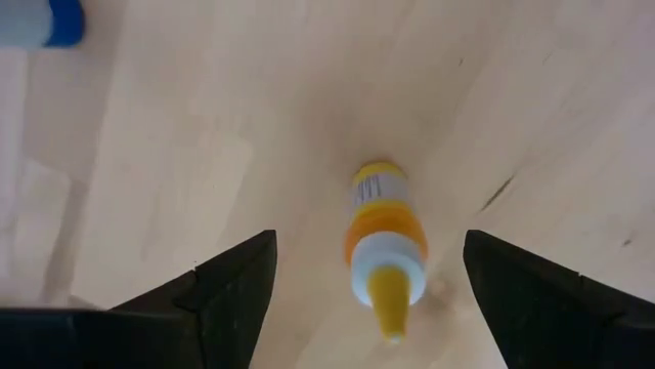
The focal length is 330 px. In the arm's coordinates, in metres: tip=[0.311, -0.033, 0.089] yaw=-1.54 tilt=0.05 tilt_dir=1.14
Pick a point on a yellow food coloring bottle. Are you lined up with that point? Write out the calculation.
Yellow food coloring bottle: at (382, 241)
Going straight down, the gripper lands at: (357, 189)
Offset right in the image ≈ 0.008 m
Offset up in the image ≈ -0.005 m
Image right, in the arm's axes = (cos(yaw), sin(yaw)) = (cos(-1.54), sin(-1.54)) = (0.031, -1.000)
Image up, in the arm's axes = (-sin(yaw), cos(yaw)) = (1.000, 0.031)
Move = offset right * image right + offset up * image up = 0.008 * (0.031, -1.000) + (-0.005) * (1.000, 0.031) = (-0.005, -0.008) m
New position = tip + move = (0.311, -0.033) + (-0.005, -0.008) = (0.306, -0.041) m
Distance to move = sqrt((-0.005)^2 + (-0.008)^2) = 0.009 m
Lined up (within 0.02 m)? 0.009 < 0.02, so yes
